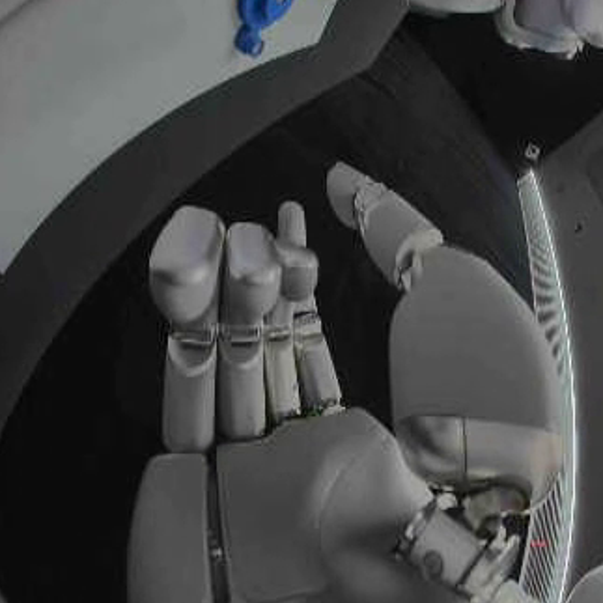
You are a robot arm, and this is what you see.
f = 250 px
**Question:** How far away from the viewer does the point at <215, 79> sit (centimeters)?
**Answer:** 17.8 centimeters

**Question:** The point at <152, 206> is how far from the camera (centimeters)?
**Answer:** 23.2 centimeters

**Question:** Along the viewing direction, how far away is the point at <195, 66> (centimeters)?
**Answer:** 14.8 centimeters

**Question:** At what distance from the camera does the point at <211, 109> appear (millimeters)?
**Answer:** 214 millimeters

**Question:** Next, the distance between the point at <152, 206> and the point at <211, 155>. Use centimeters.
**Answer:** 9.0 centimeters

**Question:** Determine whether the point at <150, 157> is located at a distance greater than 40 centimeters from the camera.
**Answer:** No

